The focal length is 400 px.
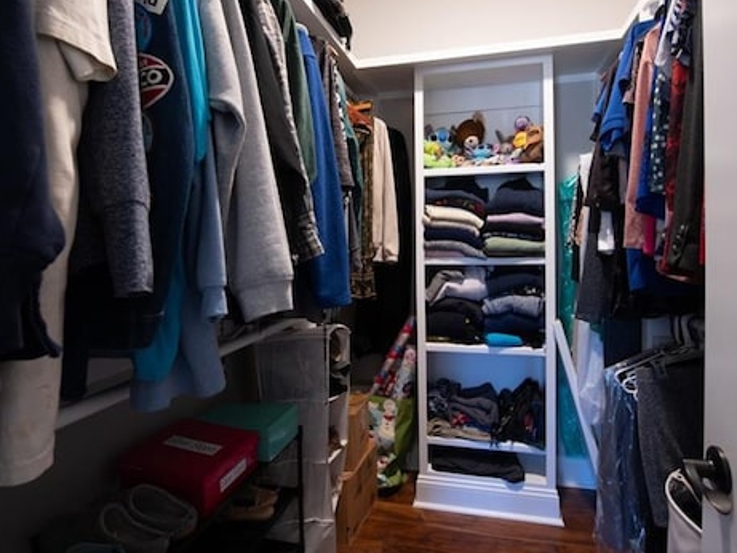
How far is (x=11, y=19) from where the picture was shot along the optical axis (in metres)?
0.34

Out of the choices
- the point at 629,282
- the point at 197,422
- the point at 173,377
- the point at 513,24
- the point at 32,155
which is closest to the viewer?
the point at 32,155

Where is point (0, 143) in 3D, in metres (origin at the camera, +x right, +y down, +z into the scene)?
(-0.30, -0.11, 0.33)

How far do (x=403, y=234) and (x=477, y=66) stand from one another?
82cm

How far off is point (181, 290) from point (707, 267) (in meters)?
0.78

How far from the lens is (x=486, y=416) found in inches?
71.6

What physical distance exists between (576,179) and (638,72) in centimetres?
64

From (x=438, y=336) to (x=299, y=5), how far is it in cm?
135

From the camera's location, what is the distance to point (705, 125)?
557 millimetres

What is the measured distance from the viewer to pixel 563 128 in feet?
5.96

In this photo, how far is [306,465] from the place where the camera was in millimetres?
1388

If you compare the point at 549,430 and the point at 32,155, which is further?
the point at 549,430

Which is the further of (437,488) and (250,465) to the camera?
(437,488)

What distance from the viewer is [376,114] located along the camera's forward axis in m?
2.09

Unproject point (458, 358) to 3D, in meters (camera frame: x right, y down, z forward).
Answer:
(0.47, 0.42, 2.04)

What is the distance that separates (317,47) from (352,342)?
54.0 inches

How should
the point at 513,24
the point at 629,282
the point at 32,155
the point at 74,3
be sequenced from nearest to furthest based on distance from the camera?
1. the point at 32,155
2. the point at 74,3
3. the point at 629,282
4. the point at 513,24

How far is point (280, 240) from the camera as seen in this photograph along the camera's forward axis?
668 millimetres

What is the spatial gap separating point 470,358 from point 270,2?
67.3 inches

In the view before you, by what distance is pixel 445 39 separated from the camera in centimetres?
185

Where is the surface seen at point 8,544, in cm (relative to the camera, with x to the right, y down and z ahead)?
(-74, 55, 88)

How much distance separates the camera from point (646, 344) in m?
1.23

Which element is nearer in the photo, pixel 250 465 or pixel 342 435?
pixel 250 465
